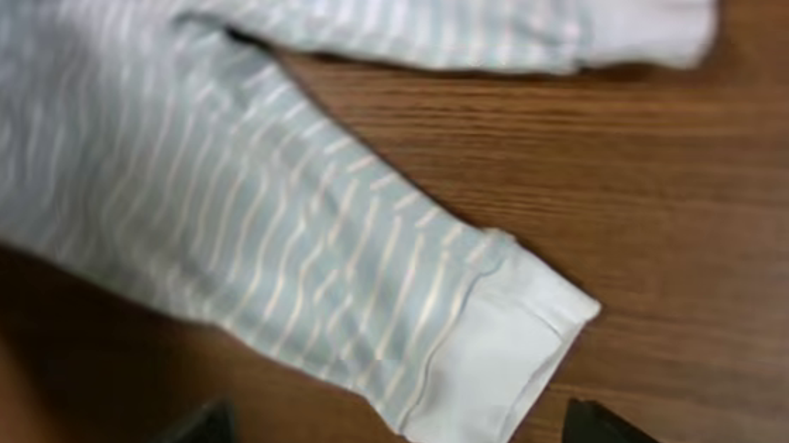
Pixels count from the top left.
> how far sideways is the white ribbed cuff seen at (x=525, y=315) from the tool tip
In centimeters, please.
3.8 cm right.
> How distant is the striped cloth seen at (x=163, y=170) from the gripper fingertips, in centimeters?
Approximately 14.9 cm.
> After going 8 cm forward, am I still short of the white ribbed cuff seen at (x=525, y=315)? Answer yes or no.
no
